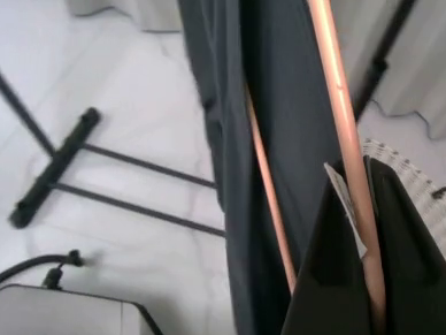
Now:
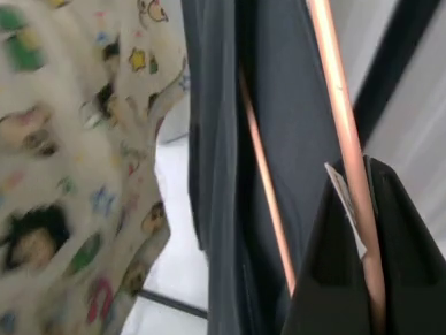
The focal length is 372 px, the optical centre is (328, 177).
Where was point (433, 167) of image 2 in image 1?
[441, 67]
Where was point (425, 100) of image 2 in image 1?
out of view
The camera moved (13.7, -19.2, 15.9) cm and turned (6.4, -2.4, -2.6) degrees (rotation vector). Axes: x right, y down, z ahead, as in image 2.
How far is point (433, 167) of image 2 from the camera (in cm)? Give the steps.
Same point in image 1: (441, 67)
Lens distortion: small
With the camera's turn undone = (441, 67) rotated by (-6.4, 2.4, 2.6) degrees = (459, 115)
Shift in y = 115 - 167 = -52 px
Pixels from centre = 115 - 177 = -62 px
Depth = (focal length * move down - pixels from centre * move ahead) / shift = (372 * (-19.2) - (-62) * 15.9) / (-52) = (-7142.4 - (-985.8)) / (-52) = -6156.6 / (-52) = 118.4 cm
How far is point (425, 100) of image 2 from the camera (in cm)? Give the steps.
Same point in image 1: out of view, so can't triangulate
Depth ≈ 96.3 cm
